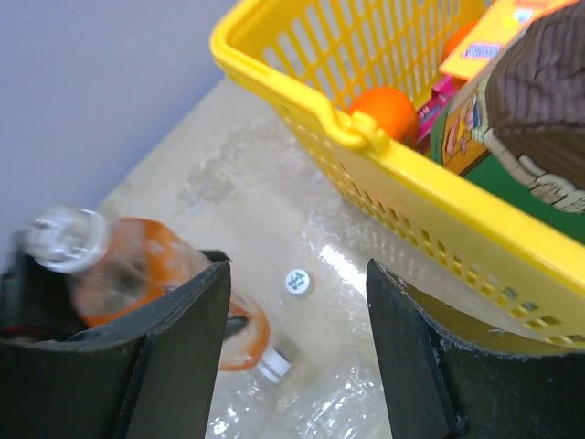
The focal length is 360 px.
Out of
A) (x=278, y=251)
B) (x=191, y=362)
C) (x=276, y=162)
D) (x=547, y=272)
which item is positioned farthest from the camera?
(x=276, y=162)

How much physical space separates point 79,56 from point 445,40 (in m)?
0.465

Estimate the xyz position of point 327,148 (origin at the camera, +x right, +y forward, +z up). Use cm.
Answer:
(2.2, 28.1, 6.0)

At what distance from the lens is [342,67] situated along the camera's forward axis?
1.087 feet

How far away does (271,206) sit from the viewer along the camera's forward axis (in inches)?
18.48

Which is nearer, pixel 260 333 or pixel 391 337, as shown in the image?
pixel 391 337

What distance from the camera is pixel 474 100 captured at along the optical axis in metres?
0.196

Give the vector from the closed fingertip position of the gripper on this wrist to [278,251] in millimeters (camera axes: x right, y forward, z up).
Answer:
(-25, 291, -15)

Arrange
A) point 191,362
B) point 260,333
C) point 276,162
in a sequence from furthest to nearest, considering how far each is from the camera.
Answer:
point 276,162 → point 260,333 → point 191,362

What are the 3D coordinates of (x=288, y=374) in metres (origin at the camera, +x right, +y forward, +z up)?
(-0.012, 0.380, -0.158)

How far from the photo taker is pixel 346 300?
39.1 centimetres

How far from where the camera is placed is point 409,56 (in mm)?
387

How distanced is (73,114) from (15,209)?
0.551 ft

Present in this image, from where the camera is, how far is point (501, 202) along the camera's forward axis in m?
0.151

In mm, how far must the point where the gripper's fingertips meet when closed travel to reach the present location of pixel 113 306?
101

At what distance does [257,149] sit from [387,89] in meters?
0.224

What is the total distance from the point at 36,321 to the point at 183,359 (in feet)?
0.456

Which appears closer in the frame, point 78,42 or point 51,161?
point 78,42

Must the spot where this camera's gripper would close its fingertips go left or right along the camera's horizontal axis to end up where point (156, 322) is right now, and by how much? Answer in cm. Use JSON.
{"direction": "left", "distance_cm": 3.2}

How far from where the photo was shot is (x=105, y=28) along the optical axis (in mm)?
473

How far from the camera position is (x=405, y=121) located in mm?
335

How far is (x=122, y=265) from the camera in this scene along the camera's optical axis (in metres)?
0.178

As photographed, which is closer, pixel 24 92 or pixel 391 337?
pixel 391 337

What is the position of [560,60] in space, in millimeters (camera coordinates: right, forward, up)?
(116, 157, 73)

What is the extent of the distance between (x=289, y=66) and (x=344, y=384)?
0.991 feet

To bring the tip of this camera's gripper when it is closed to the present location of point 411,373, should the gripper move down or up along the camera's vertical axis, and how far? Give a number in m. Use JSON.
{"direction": "down", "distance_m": 0.018}

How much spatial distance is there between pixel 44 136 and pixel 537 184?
1.907ft
